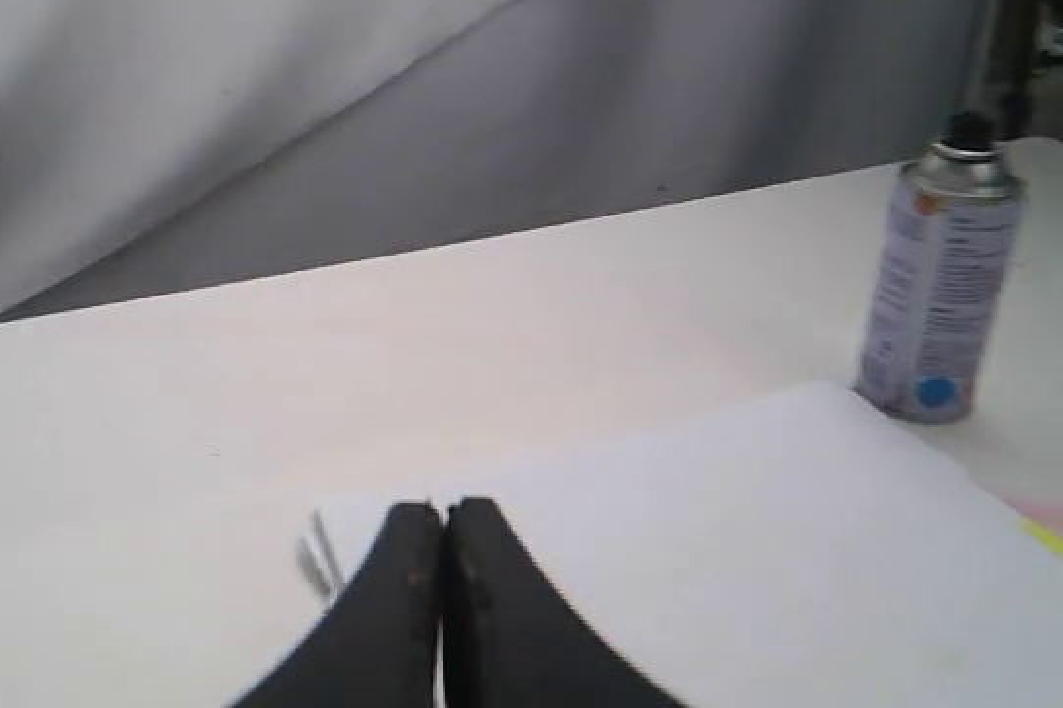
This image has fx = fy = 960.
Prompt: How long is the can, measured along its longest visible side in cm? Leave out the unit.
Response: 16.2

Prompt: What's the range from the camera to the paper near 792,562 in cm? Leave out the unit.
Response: 43.1

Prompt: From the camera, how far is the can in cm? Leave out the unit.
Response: 47.6

